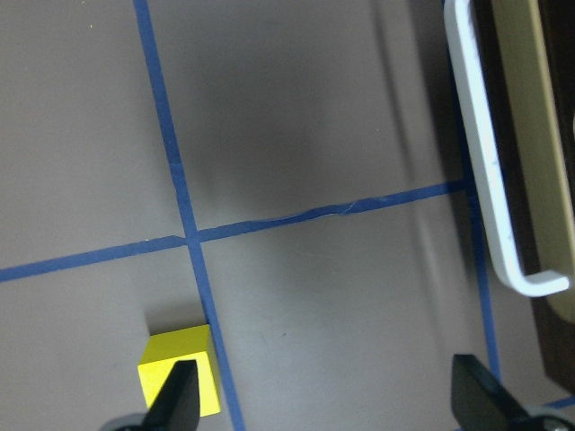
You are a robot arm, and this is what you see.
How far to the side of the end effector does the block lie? 9.0 centimetres left.
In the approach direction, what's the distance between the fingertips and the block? ~15.6 centimetres.
